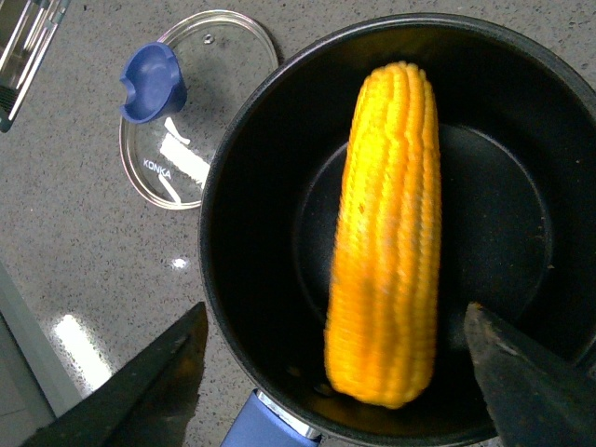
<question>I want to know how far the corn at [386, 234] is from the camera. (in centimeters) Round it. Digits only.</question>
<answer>17</answer>
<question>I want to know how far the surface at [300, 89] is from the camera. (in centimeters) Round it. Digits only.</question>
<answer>19</answer>
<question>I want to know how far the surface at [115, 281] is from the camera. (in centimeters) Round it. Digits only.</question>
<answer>34</answer>
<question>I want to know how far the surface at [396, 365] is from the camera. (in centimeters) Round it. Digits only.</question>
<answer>16</answer>
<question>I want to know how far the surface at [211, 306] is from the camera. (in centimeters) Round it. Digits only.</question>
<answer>18</answer>
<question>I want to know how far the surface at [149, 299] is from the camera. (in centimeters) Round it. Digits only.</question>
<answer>31</answer>
